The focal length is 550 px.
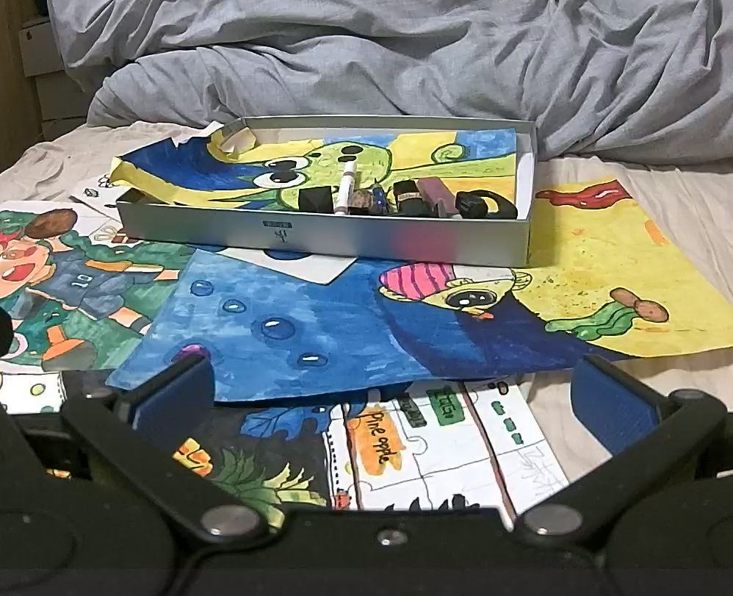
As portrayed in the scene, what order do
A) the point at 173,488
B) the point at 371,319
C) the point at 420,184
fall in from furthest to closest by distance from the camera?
the point at 420,184
the point at 371,319
the point at 173,488

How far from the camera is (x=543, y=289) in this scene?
339 mm

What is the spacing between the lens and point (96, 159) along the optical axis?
658 millimetres

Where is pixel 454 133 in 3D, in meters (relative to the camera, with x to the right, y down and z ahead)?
(0.095, -0.178, 0.571)

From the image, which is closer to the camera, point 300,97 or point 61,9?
point 300,97

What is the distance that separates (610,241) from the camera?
378mm

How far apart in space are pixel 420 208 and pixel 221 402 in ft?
0.708

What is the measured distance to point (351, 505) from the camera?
8.74 inches

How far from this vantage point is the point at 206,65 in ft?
2.291

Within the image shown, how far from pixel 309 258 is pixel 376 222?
64 mm

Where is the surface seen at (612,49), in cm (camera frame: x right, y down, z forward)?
(28.0, -27.8, 53.1)

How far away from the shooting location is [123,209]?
0.442 m

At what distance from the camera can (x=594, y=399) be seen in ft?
0.362

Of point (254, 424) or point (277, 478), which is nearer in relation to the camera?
point (277, 478)

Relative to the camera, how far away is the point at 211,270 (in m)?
0.403

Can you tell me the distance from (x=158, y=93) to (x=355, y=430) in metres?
0.677

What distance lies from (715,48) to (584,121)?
16.5cm

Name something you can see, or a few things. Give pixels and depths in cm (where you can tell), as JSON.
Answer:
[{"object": "shallow silver tin", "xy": [327, 236], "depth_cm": 39.3}, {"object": "white marker", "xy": [345, 188]}, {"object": "blue-and-yellow sheet", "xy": [437, 317], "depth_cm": 32.5}, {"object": "red-haired boy", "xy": [26, 287], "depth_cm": 39.0}]
